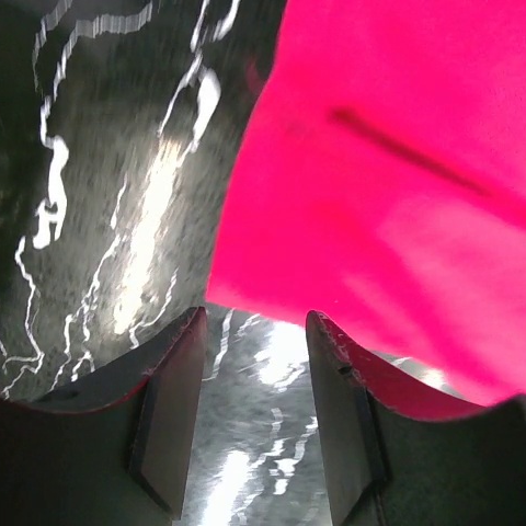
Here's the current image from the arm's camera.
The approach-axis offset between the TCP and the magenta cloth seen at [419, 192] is 0.057 meters.
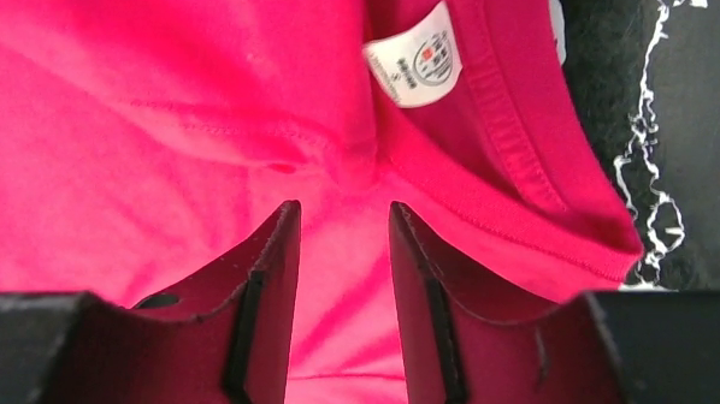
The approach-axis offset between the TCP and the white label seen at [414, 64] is 0.030 meters.
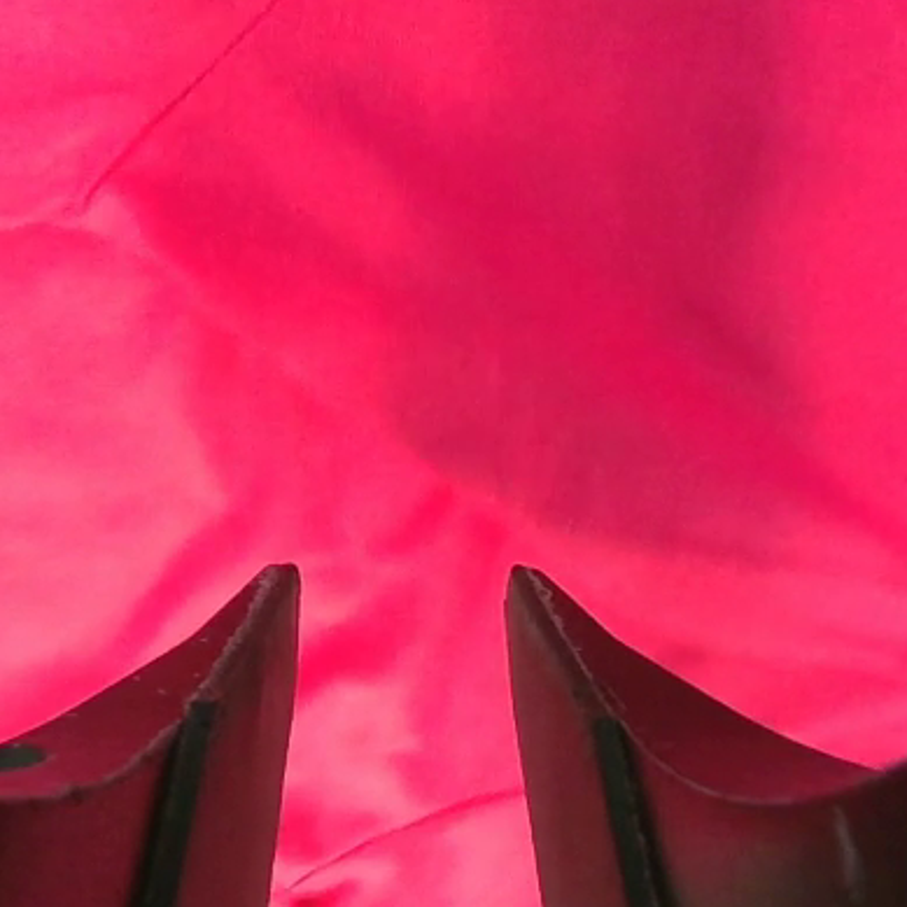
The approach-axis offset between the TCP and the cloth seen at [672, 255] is 0.044 meters.
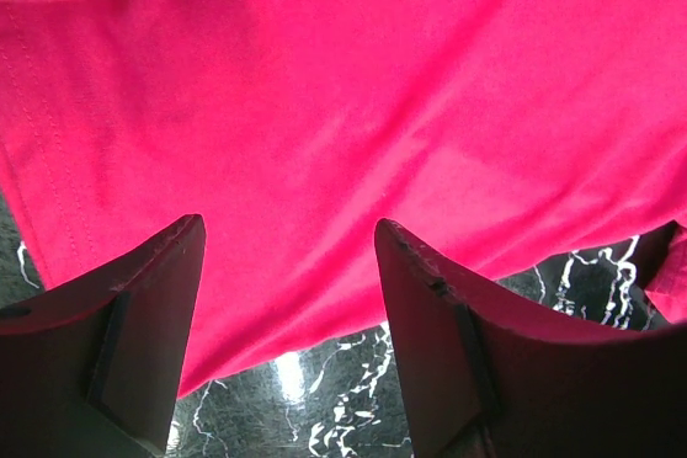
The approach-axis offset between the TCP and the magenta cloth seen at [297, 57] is 0.075 meters.
